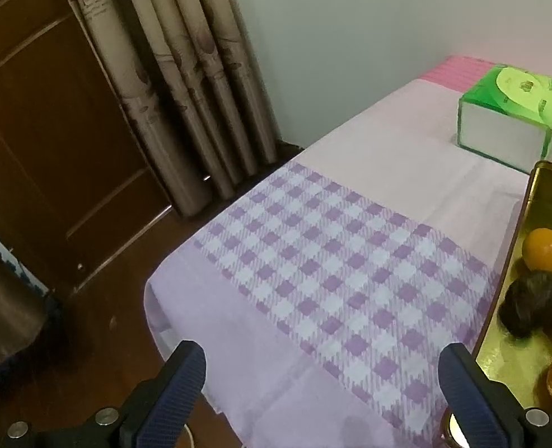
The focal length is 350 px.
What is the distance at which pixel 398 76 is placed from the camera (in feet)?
2.11

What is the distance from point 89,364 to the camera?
895mm

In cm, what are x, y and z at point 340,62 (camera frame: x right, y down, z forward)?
(14.1, -38.8, 75.0)

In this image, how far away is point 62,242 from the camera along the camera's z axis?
104.6 cm

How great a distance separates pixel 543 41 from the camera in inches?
13.69

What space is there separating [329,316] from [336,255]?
5.6cm

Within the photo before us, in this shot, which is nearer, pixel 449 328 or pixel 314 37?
pixel 449 328

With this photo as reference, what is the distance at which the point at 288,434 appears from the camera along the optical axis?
191mm

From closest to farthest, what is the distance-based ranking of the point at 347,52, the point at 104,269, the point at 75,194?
the point at 347,52
the point at 75,194
the point at 104,269

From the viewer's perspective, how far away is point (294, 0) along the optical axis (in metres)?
0.71

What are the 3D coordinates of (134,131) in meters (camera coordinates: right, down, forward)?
(-0.412, -0.268, 0.911)

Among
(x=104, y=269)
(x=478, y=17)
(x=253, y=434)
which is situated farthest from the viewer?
(x=104, y=269)

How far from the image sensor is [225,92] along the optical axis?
999 mm

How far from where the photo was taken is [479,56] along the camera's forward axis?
464mm

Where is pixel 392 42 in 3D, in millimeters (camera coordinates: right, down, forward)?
(220, -369, 595)

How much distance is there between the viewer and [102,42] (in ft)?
2.35

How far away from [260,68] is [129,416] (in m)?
1.09

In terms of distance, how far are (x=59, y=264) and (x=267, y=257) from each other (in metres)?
1.10

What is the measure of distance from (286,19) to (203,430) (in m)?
1.02

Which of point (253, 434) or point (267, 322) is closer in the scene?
point (253, 434)

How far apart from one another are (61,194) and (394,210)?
1.08 metres

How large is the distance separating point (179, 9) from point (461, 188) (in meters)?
0.89

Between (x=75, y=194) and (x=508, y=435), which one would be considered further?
(x=75, y=194)
